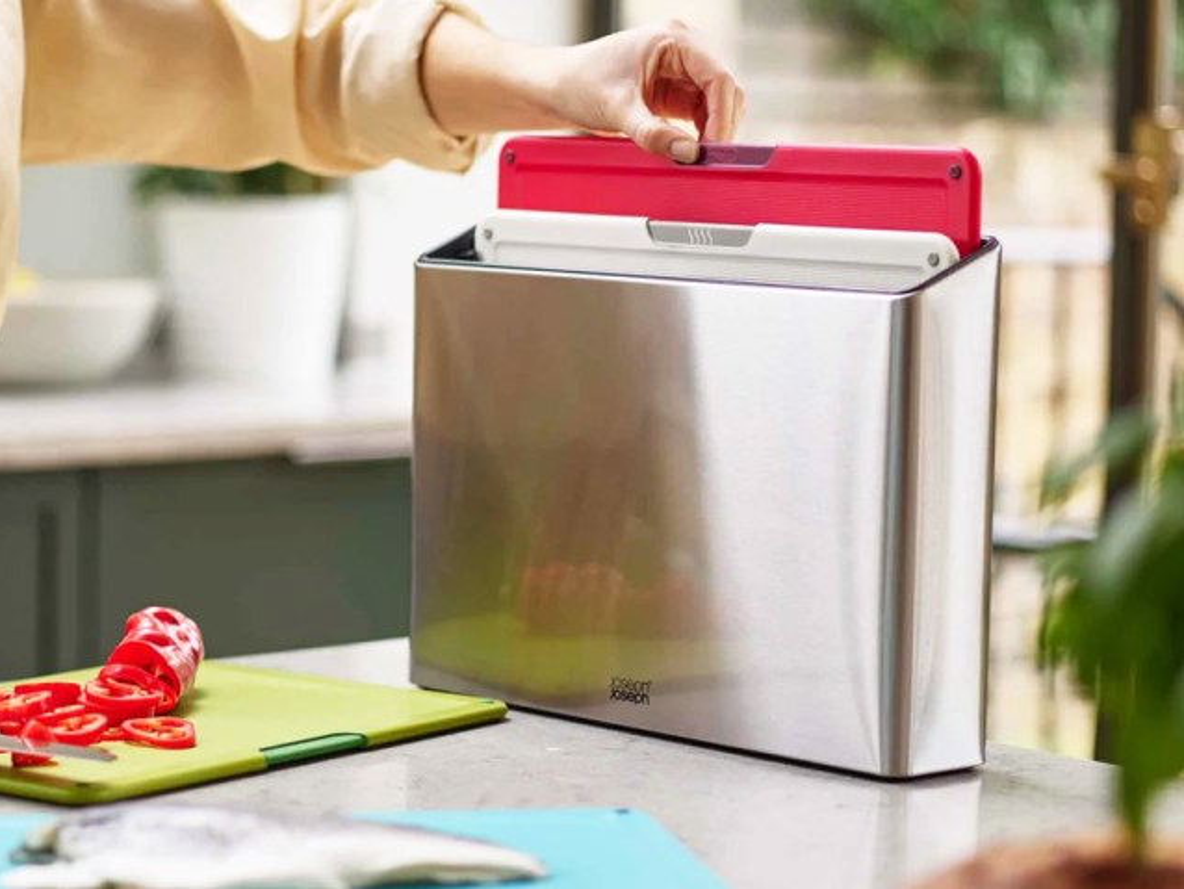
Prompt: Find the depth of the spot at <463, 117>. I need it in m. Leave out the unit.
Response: 1.828

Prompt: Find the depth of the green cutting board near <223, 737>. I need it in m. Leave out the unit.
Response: 1.543

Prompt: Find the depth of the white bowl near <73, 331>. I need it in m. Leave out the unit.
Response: 2.963

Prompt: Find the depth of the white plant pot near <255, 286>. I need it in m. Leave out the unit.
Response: 3.109

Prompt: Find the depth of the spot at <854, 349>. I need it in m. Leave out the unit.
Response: 1.474

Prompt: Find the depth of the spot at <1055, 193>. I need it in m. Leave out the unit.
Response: 3.294

